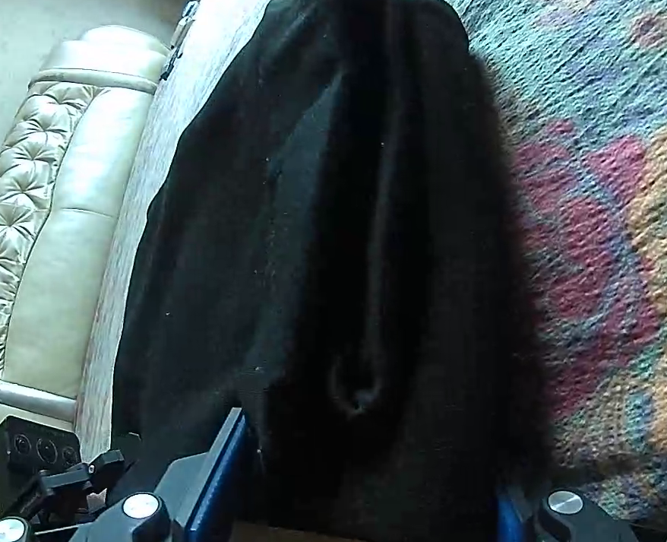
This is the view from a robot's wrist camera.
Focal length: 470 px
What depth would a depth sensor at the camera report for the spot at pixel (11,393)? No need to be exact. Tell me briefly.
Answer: Roughly 1076 mm from the viewpoint.
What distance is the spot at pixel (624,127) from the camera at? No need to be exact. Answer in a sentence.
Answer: It's 96 mm away.
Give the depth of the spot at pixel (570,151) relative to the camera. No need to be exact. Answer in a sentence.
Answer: The depth is 109 mm.
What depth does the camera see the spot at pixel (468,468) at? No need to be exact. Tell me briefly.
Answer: Roughly 91 mm from the viewpoint.
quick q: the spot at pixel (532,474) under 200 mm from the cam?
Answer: Yes.
